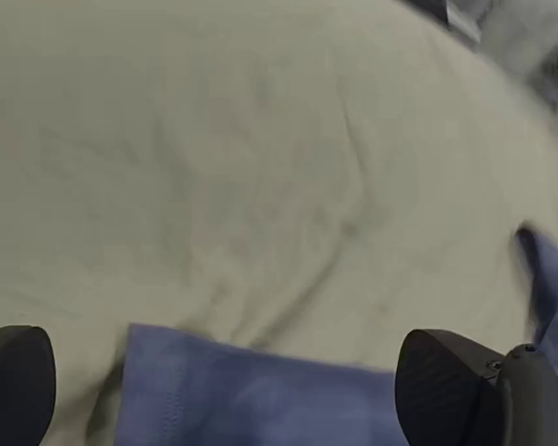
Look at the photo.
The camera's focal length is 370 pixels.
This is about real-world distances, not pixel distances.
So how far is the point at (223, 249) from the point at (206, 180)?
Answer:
about 1.7 in
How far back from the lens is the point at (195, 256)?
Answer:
about 6.6 in
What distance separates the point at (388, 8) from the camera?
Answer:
about 25.9 in
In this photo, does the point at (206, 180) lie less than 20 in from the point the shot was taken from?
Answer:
yes
